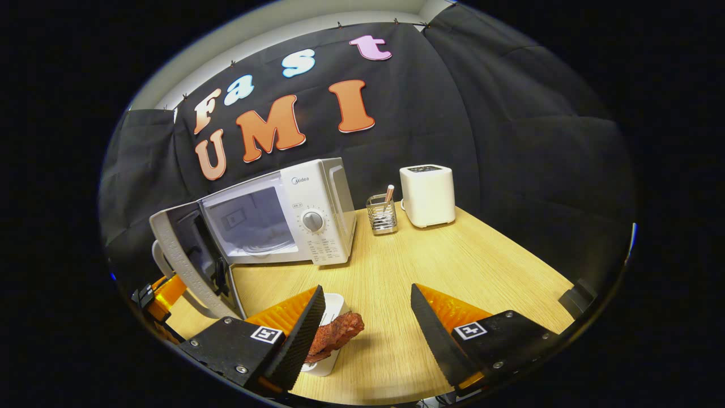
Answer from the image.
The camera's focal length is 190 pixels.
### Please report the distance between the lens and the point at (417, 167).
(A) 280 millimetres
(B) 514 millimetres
B

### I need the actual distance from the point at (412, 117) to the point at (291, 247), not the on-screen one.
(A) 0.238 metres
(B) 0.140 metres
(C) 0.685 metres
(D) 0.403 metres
C

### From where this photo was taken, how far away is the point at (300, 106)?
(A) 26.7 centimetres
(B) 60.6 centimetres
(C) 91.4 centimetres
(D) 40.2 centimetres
B

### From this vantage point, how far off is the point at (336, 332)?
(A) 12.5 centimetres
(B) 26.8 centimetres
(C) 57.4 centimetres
A

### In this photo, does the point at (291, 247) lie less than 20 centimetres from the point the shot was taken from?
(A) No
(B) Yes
A

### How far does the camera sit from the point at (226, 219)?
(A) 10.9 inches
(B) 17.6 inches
B

